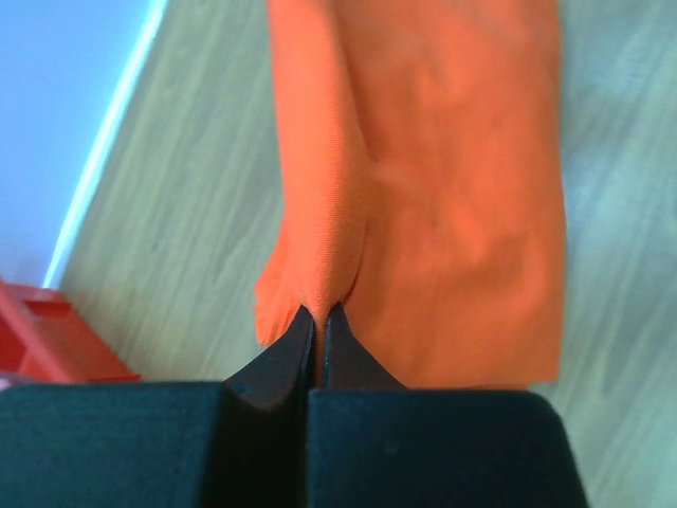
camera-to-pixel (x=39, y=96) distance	43.6 centimeters
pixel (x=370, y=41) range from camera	21.2 centimeters
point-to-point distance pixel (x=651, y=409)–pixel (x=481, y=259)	11.3 centimeters
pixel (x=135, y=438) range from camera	3.1 centimeters
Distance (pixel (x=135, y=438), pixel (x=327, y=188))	10.2 centimeters
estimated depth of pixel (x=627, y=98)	22.8 centimeters
